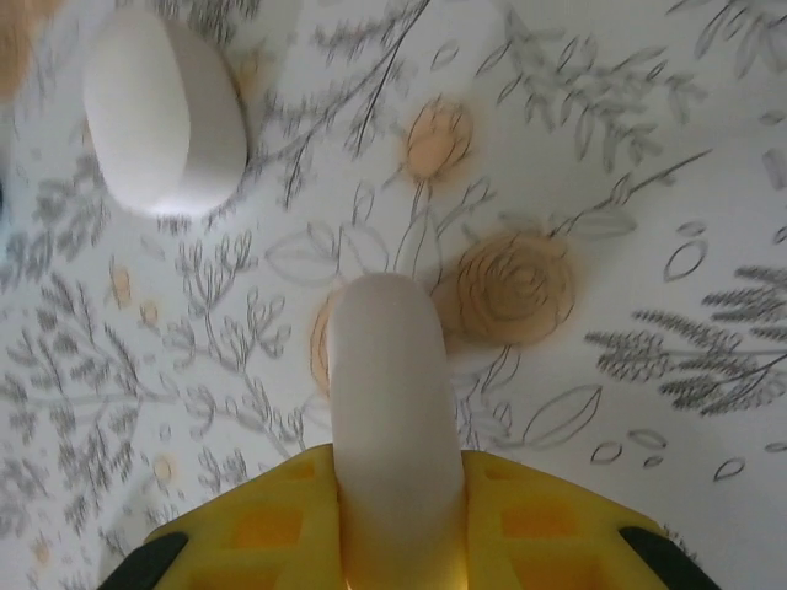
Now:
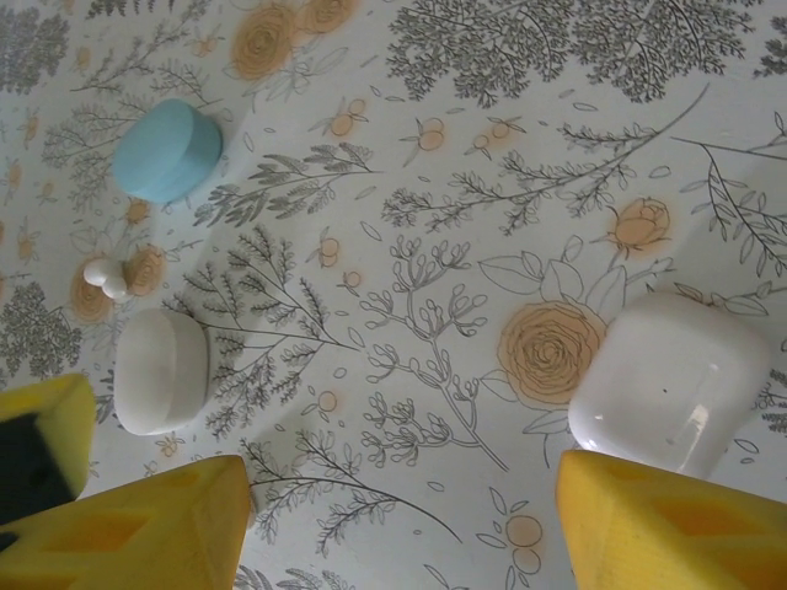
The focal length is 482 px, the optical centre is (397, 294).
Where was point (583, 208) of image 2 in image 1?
[363, 140]
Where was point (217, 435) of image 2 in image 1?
[78, 528]
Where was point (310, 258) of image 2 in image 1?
[107, 298]
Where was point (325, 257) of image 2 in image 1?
[119, 292]
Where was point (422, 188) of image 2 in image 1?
hidden
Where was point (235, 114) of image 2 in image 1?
[3, 145]
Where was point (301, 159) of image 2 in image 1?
[71, 178]
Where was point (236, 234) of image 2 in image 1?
[38, 289]
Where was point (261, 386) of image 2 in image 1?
[101, 463]
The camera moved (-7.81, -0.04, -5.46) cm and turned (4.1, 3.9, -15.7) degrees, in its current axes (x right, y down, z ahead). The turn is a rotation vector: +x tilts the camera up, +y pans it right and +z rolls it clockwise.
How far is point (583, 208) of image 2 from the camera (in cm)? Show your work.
Match in image 1: (363, 140)
Lens distortion: small
With the camera's turn undone = (363, 140) rotated by (-4.1, -3.9, 15.7) degrees = (369, 168)
Disparity in x = 369 - 583 = -214 px
Pixels from centre = 369 - 397 = -28 px
Depth = (focal length * move right - pixels from centre * move ahead) / disparity = (482 * (-7.81) - (-28) * (-5.46)) / (-214) = (-3764.42 - 152.88) / (-214) = -3917.3 / (-214) = 18.3 cm
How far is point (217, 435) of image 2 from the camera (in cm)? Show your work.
Match in image 1: (78, 528)
Lens distortion: small
With the camera's turn undone = (78, 528) rotated by (-4.1, -3.9, 15.7) degrees = (-45, 476)
Disparity in x = -45 - 217 = -262 px
Pixels from centre = -45 - 397 = -442 px
Depth = (focal length * move right - pixels from centre * move ahead) / disparity = (482 * (-7.81) - (-442) * (-5.46)) / (-262) = (-3764.42 - 2413.32) / (-262) = -6177.74 / (-262) = 23.6 cm
